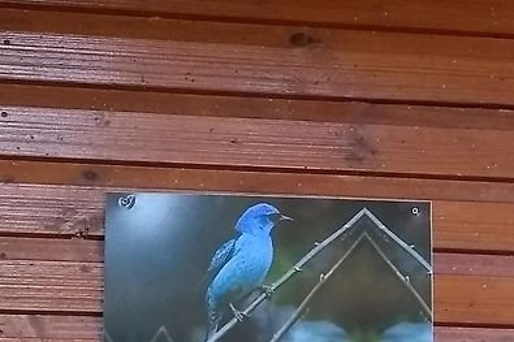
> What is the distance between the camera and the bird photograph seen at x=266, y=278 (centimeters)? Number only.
141.6
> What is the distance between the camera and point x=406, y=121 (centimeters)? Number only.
144.9
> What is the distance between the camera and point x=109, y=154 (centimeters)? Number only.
141.0
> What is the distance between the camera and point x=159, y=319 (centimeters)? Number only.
139.5
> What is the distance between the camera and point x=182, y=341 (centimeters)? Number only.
139.5
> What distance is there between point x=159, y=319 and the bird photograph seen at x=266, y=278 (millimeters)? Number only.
105
